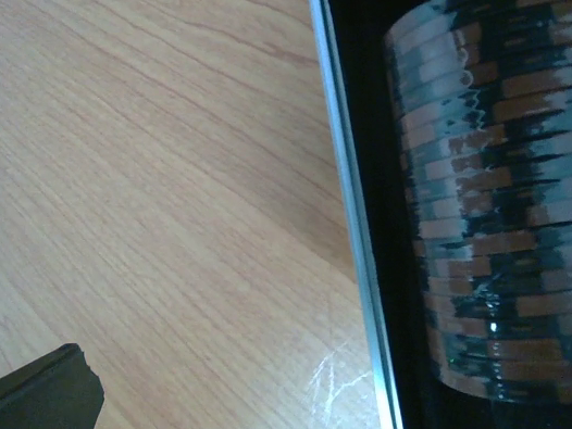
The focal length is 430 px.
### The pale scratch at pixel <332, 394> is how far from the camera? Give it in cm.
13.2

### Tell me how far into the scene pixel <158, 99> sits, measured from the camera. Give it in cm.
16.5

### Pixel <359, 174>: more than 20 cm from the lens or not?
nope

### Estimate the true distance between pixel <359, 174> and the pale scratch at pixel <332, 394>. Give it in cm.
7.6

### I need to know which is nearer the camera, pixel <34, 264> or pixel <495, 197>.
pixel <495, 197>

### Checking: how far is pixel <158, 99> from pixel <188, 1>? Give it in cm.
3.7

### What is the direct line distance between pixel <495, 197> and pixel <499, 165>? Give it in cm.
0.5

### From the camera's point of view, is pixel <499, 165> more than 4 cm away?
yep

